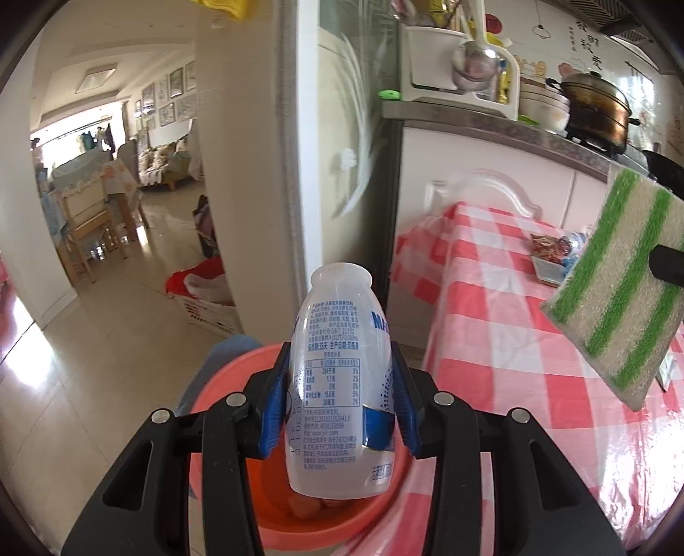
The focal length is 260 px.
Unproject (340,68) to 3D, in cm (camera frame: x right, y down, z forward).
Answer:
(-0.6, -37.9, 35.2)

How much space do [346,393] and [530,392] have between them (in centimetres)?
18.4

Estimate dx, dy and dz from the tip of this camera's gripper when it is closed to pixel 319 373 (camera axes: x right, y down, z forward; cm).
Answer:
(-0.8, -0.5, -4.8)

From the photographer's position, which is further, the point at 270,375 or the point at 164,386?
the point at 164,386

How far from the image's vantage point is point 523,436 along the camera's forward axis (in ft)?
0.172

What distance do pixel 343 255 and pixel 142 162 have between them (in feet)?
16.313

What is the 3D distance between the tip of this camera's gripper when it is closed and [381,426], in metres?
0.058

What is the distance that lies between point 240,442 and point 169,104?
5.427m

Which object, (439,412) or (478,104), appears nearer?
(439,412)

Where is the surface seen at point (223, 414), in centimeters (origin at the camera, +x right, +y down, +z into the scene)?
(-3.6, 4.0, 6.6)

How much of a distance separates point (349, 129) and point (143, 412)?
3.504 feet

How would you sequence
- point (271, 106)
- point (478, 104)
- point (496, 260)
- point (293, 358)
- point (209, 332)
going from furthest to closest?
point (209, 332) > point (478, 104) > point (496, 260) > point (271, 106) > point (293, 358)

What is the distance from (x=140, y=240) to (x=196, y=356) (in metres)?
1.613

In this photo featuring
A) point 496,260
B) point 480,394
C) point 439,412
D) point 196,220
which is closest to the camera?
point 439,412

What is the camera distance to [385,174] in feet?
2.326

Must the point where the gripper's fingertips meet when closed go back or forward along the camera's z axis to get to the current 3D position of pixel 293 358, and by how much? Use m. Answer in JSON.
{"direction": "back", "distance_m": 0.037}

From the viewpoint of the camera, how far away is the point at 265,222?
0.359m

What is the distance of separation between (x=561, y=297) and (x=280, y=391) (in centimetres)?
15.7

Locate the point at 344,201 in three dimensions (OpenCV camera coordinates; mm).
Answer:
(2, -167, 522)

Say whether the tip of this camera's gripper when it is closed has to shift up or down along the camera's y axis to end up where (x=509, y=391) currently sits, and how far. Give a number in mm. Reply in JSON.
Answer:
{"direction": "down", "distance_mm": 53}

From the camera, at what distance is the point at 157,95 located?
3004 mm

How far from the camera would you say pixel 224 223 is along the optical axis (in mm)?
441

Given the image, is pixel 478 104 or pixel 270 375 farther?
pixel 478 104

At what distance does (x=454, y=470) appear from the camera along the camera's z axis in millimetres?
47

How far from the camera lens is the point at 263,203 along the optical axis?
34.2cm

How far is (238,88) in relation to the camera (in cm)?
26.4

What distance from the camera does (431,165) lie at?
1.643 feet
